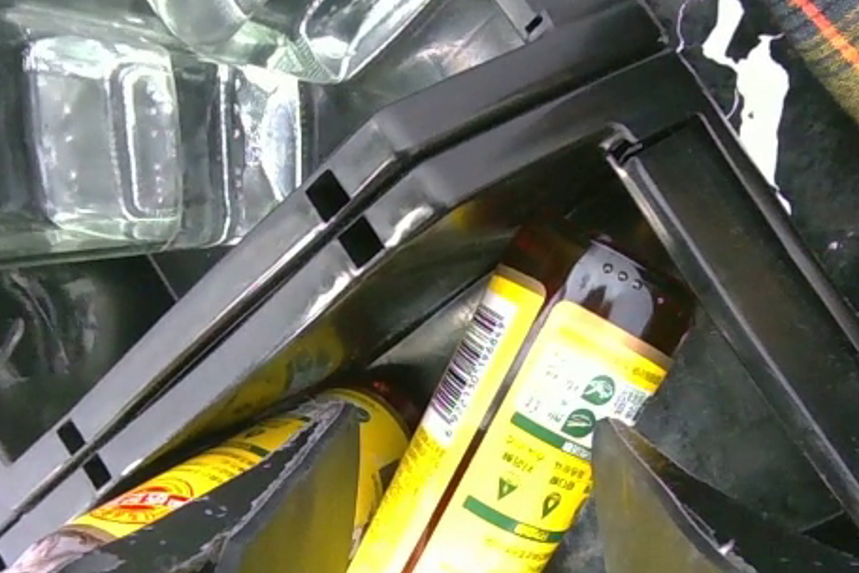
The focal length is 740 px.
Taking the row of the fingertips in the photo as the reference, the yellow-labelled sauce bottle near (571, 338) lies above it.
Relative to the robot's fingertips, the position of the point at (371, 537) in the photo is lower.
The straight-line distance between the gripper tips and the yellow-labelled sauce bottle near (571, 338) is 2.8 centimetres.
